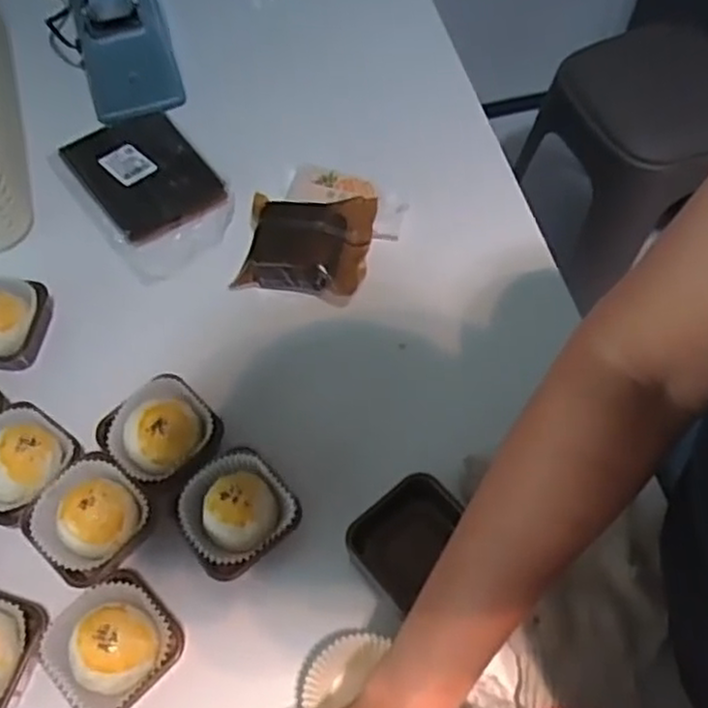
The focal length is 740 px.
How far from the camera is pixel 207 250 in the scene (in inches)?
24.95

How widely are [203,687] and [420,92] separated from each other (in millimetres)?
1310

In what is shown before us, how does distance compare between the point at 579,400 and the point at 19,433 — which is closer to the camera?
the point at 579,400

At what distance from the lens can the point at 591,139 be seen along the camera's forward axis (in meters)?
1.102

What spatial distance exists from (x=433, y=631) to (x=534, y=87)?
148.2cm

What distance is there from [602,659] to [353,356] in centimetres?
27.7

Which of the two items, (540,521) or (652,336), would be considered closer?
(652,336)

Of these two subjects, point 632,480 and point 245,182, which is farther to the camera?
point 245,182

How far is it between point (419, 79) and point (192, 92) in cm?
45.4

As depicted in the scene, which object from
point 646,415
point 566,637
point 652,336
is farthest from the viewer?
point 566,637

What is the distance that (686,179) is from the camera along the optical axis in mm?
1105

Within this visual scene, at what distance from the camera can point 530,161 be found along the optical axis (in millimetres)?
1213

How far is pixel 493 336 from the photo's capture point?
60.4 centimetres

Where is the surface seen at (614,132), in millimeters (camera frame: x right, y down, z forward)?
(383, -326, 1080)

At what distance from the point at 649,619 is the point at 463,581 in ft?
0.587

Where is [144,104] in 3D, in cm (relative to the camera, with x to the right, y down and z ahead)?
(-19.7, -23.5, 69.0)

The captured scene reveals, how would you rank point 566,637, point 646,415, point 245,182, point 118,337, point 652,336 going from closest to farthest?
point 652,336 → point 646,415 → point 566,637 → point 118,337 → point 245,182

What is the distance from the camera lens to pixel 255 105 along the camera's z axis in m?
1.437

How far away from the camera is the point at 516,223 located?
660mm

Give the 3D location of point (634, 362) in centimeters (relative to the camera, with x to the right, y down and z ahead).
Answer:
(12.7, 0.4, 33.6)

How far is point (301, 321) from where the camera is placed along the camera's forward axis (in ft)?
1.988

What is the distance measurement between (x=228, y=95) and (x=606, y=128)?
2.353 ft

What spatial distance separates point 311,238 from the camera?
594 millimetres
